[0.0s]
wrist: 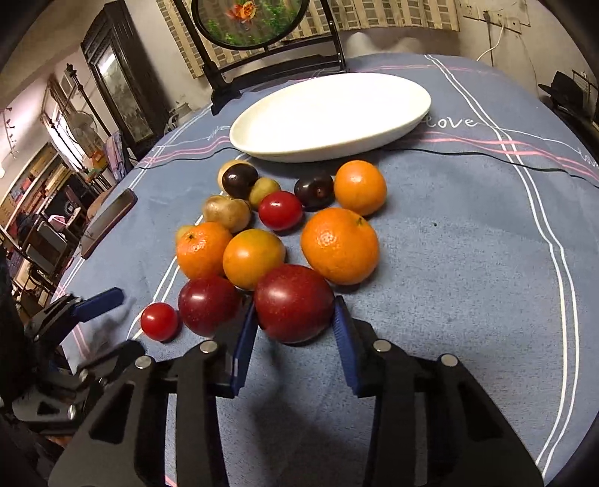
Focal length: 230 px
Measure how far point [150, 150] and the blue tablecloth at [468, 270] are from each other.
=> 1.980 meters
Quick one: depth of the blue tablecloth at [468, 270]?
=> 0.109 meters
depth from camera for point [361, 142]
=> 0.166 meters
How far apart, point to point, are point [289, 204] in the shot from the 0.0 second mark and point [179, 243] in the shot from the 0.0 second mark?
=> 0.083 meters
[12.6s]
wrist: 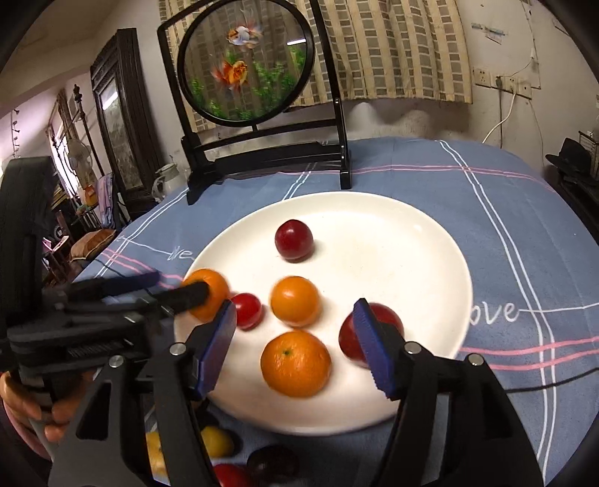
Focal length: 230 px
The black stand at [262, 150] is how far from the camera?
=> 0.444 meters
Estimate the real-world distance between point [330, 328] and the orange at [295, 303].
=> 0.035 meters
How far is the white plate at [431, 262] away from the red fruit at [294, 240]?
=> 0.129 meters
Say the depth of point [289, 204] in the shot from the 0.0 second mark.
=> 0.158 meters
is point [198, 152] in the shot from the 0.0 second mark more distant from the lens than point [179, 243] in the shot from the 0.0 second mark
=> yes
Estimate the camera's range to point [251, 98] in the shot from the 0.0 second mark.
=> 0.446 meters
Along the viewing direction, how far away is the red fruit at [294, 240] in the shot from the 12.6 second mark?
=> 0.219 meters
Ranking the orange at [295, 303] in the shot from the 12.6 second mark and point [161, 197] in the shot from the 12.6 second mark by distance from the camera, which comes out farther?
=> point [161, 197] in the shot from the 12.6 second mark
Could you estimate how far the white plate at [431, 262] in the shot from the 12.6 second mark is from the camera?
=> 0.178 meters
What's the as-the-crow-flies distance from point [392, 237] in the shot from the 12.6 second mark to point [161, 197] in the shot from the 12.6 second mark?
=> 1.023 meters
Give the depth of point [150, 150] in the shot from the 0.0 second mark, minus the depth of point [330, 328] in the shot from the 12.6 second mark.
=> 1.265 meters
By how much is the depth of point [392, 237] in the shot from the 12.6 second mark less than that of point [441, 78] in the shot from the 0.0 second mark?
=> 0.049 meters
